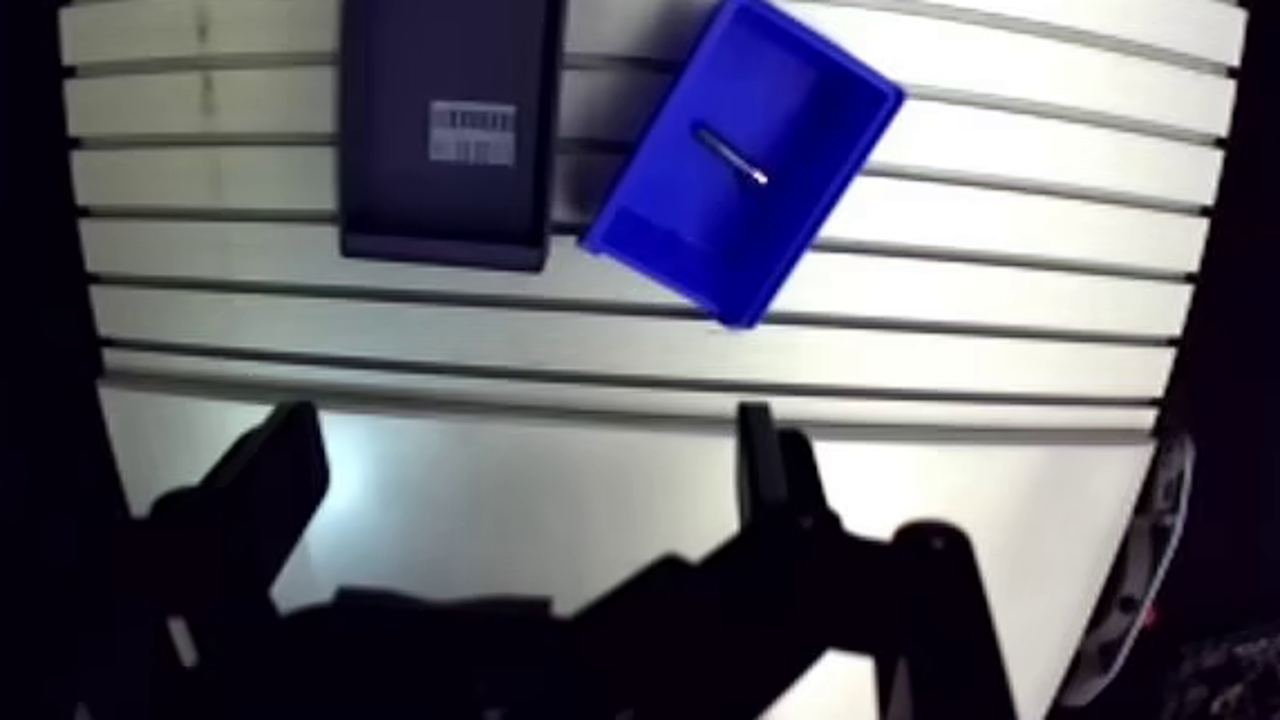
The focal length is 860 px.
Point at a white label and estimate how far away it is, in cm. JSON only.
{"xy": [471, 139], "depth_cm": 48.1}
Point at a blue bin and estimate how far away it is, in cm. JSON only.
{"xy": [777, 106], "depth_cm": 48.4}
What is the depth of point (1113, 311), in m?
0.538
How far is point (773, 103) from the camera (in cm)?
48.3
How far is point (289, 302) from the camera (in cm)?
52.6
